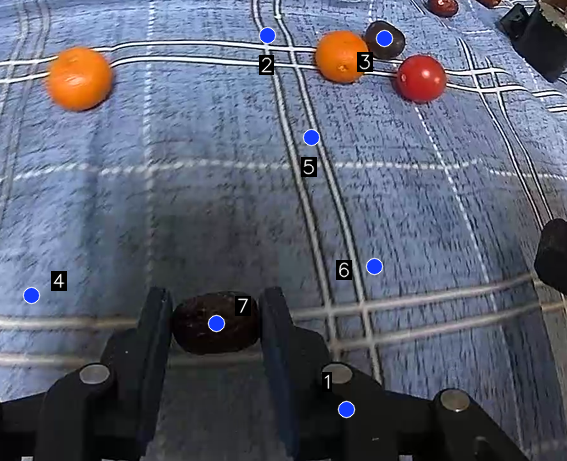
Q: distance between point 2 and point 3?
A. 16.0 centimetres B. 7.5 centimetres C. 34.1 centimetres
B
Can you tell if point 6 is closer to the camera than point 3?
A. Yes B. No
A
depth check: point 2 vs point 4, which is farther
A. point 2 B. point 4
A
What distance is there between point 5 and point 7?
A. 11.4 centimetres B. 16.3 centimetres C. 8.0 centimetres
A
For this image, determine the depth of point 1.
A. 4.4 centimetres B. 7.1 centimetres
B
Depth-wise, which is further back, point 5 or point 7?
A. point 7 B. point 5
B
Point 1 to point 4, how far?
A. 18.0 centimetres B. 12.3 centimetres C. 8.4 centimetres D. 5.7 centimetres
B
